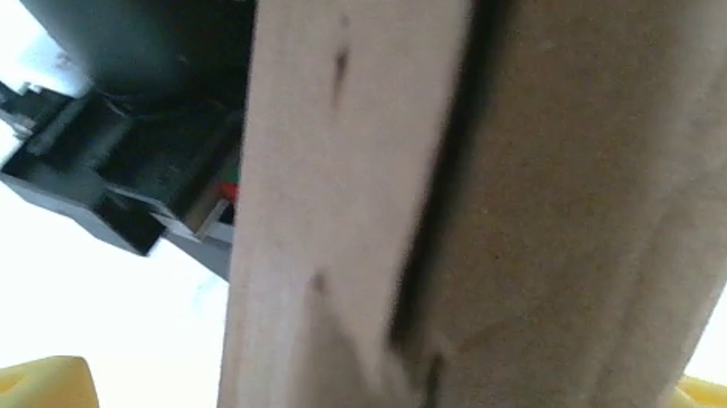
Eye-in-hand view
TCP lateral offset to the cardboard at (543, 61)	0.015 meters right
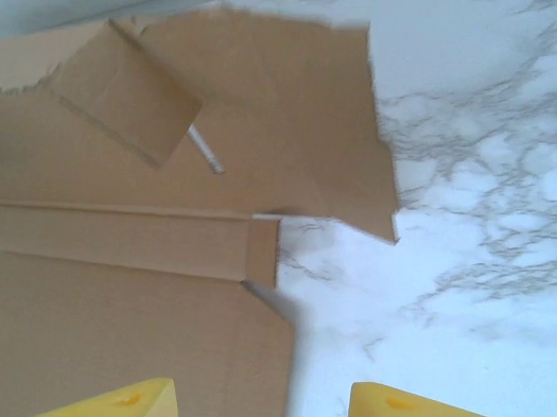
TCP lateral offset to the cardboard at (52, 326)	0.190 meters left
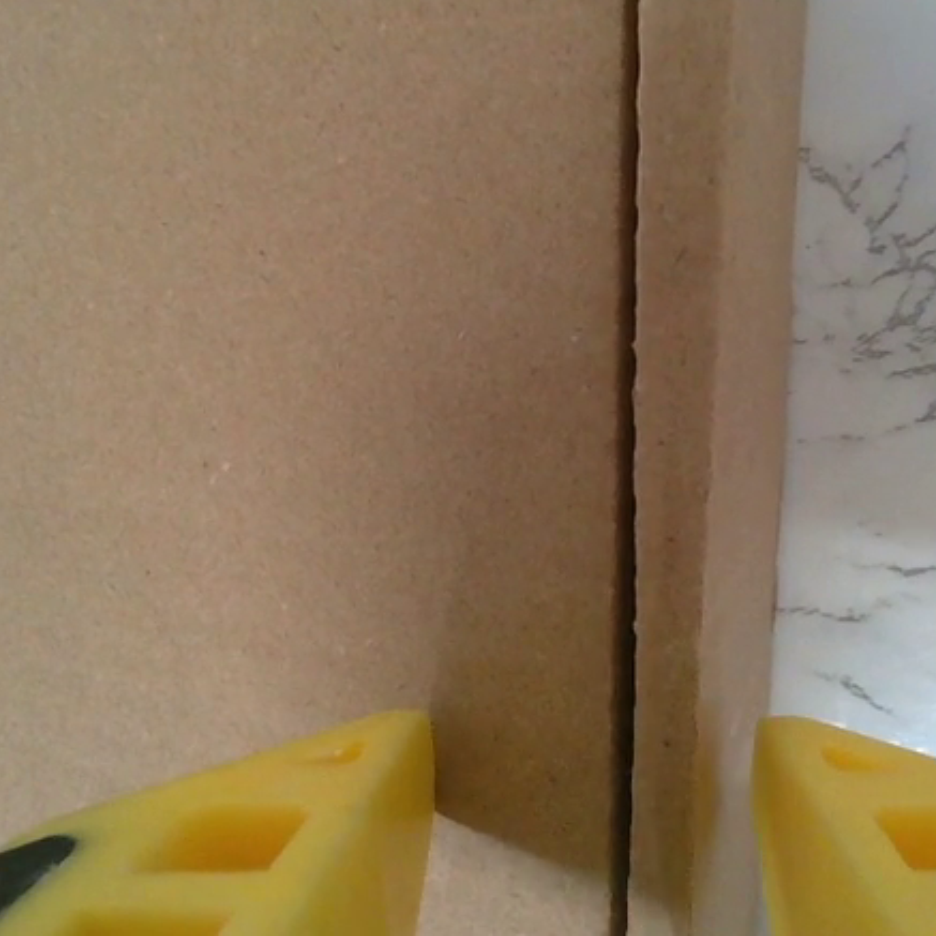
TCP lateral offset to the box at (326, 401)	0.033 meters left
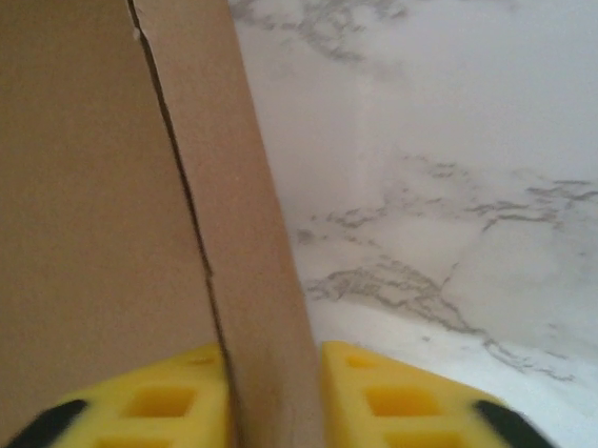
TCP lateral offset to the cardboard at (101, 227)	0.056 meters left
